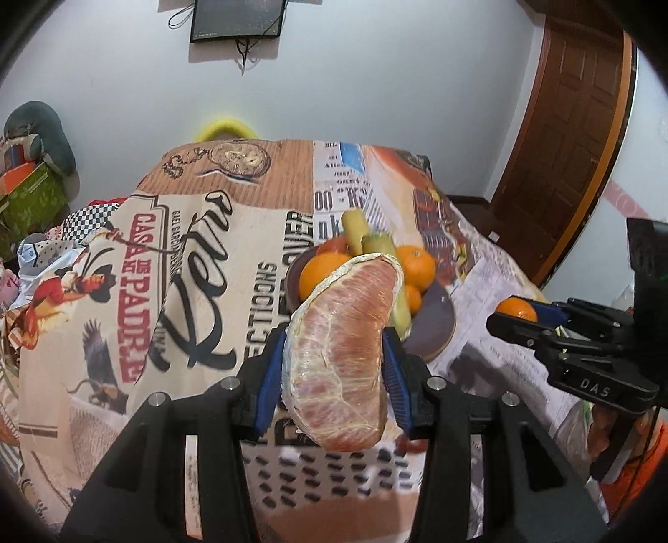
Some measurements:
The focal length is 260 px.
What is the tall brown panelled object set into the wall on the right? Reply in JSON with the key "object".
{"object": "door"}

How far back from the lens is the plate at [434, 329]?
Approximately 10.1 inches

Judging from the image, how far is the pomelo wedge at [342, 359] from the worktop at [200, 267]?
Approximately 9.0 inches

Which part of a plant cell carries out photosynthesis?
The chloroplast

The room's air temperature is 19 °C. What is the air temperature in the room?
The air temperature in the room is 19 °C.

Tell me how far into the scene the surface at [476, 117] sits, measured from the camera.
Approximately 55.0 inches

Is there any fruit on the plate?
Yes, there is.

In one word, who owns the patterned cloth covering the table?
Unknown

